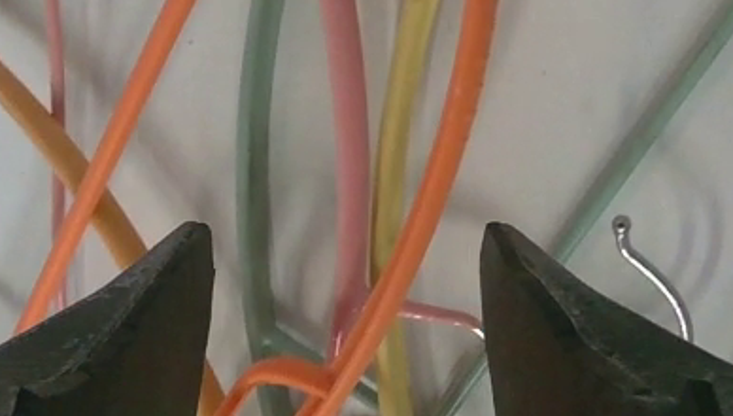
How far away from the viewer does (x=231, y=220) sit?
0.834 ft

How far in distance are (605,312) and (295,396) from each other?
17.5 centimetres

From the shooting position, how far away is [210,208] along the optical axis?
0.256 metres

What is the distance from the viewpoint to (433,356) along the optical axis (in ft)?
0.788

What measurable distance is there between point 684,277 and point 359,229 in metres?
0.082

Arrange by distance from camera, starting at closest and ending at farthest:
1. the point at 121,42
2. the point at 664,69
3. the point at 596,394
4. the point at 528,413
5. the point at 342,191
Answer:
the point at 596,394
the point at 528,413
the point at 664,69
the point at 342,191
the point at 121,42

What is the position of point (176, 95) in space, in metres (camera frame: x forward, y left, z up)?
(0.247, 0.058, 0.035)

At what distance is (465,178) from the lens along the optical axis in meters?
0.218

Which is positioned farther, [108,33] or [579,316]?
[108,33]

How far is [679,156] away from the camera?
0.639 feet

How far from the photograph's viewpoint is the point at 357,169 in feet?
0.679

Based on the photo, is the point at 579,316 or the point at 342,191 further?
the point at 342,191

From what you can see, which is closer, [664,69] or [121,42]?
[664,69]

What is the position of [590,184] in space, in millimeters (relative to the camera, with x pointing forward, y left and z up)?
(205, -56, 6)

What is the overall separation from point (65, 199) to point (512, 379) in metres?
0.198

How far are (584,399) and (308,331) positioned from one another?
0.175 meters

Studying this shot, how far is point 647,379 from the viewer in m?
0.081

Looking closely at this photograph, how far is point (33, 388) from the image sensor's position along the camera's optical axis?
7.6 cm

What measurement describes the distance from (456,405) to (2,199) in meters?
0.176

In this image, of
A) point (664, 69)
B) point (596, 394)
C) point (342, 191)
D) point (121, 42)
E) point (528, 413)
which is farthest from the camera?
point (121, 42)

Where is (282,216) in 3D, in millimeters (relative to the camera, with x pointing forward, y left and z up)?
(245, 25, -2)

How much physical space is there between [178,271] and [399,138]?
103 mm

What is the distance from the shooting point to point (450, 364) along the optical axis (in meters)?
0.239
